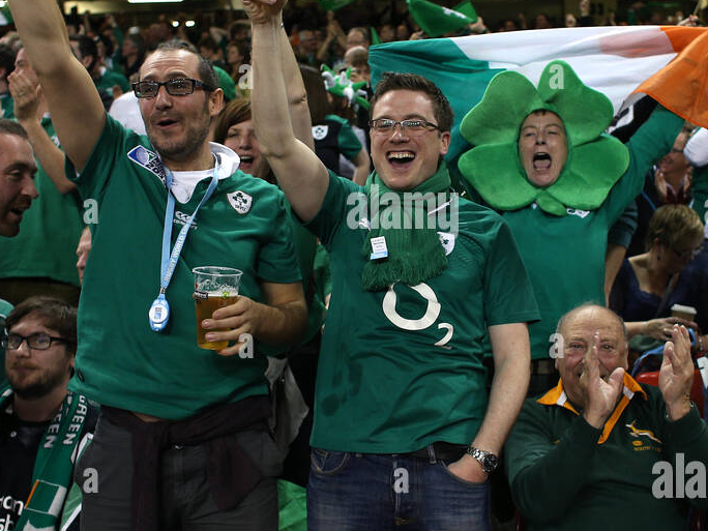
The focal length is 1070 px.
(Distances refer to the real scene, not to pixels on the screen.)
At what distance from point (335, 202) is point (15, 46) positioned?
3.78m

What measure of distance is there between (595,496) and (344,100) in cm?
417

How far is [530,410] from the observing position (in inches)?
131

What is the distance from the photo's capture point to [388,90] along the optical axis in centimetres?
308

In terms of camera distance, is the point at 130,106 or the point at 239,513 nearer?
the point at 239,513

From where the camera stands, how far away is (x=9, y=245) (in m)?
4.46

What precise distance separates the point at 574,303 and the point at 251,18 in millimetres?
1536

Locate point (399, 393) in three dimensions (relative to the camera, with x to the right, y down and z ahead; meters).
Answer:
(0.12, 0.35, 2.89)

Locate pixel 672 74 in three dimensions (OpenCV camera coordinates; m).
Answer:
(1.27, -0.76, 4.19)

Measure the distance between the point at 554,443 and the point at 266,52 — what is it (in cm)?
148

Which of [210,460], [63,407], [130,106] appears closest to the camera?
[210,460]

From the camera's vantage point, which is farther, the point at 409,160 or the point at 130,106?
the point at 130,106

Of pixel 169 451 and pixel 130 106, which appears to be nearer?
pixel 169 451

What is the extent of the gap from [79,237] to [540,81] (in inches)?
77.2

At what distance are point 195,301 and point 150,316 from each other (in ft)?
0.44

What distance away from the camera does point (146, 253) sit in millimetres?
2919

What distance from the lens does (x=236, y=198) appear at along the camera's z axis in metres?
3.00

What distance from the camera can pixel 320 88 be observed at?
445 centimetres

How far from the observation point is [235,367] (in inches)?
115

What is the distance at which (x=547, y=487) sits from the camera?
3039mm

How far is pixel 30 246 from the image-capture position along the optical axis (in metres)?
4.40

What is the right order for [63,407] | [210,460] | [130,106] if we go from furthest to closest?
[130,106]
[63,407]
[210,460]

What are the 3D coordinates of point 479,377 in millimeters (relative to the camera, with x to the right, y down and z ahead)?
(355, 315, 3002)
